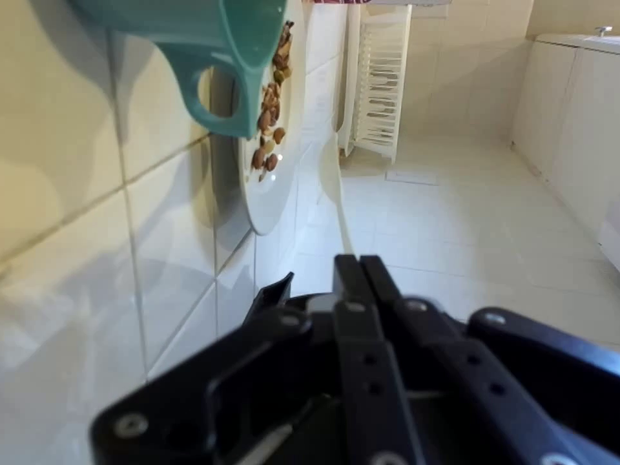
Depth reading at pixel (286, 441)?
8.6 centimeters.
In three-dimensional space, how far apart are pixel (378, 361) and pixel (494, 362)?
2.4 centimeters.
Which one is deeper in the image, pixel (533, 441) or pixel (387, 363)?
Pixel (387, 363).
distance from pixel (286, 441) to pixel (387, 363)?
2.6 centimeters.
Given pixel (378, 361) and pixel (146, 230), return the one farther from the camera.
Pixel (146, 230).
